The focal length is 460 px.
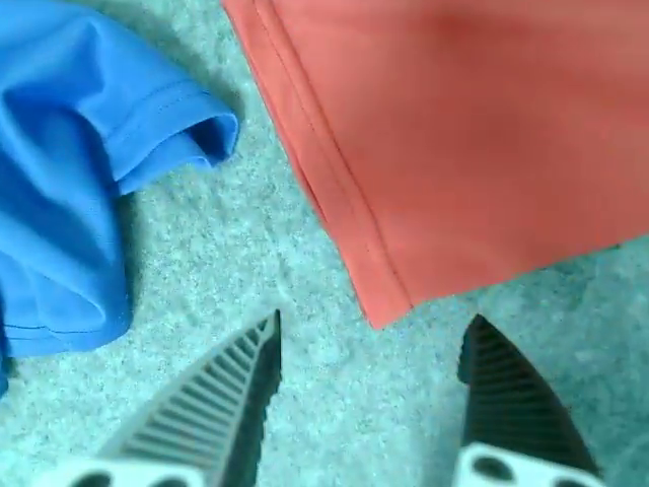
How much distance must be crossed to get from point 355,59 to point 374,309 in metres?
0.104

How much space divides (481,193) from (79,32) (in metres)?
0.170

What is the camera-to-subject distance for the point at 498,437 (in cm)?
8.1

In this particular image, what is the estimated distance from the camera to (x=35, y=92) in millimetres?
176

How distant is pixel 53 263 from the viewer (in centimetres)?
17.7

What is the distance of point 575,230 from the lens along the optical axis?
7.54 inches

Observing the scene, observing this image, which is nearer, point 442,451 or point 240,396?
point 240,396

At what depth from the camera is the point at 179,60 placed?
7.78 inches

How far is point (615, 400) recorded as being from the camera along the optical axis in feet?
0.662

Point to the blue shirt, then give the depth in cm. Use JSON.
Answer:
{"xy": [60, 172], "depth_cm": 18.1}

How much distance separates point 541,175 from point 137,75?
0.544ft

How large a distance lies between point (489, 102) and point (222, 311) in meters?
0.147

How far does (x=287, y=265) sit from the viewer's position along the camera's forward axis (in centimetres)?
20.5

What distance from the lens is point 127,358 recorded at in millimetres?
221

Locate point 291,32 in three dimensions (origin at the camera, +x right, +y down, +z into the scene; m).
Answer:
(-0.013, -0.087, 0.190)

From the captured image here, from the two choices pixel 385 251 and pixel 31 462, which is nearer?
pixel 385 251

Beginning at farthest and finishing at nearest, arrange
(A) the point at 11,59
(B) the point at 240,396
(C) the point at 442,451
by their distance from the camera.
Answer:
(C) the point at 442,451 → (A) the point at 11,59 → (B) the point at 240,396

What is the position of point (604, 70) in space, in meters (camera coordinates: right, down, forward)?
(0.112, -0.069, 0.181)

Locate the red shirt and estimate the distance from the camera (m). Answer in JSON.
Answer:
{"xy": [455, 131], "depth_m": 0.190}
